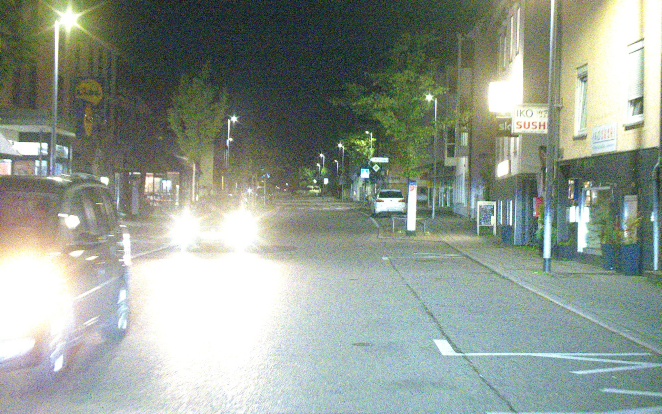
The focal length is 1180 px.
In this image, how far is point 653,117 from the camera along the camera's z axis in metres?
21.5

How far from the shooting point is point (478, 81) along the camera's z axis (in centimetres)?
5501

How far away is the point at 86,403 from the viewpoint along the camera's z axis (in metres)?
8.57

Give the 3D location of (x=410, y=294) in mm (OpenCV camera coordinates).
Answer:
(1233, 1371, 17737)

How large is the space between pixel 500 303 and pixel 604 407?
7.85 meters

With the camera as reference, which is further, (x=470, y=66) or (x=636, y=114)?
(x=470, y=66)

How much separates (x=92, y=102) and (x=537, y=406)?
36787 millimetres

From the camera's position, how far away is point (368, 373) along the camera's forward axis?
33.2 ft

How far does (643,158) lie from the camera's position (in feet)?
70.4

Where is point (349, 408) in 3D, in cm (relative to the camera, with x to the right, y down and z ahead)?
(15, 146, 844)

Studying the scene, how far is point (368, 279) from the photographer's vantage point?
818 inches

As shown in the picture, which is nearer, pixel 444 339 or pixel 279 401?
pixel 279 401

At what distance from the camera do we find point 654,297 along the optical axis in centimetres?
1705

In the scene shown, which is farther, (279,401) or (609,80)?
(609,80)

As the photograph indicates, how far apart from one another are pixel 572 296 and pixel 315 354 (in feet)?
22.6

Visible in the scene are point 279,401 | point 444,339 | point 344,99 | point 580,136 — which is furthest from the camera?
point 344,99

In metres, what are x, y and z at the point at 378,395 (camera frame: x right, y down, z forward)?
(0.38, 1.48, 9.17)

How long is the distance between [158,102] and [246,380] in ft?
213

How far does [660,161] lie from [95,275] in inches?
520

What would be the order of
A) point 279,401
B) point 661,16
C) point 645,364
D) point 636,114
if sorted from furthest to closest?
point 636,114 → point 661,16 → point 645,364 → point 279,401

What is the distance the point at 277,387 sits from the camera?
370 inches

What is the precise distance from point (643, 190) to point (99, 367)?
13879 mm

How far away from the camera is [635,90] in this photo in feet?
73.6
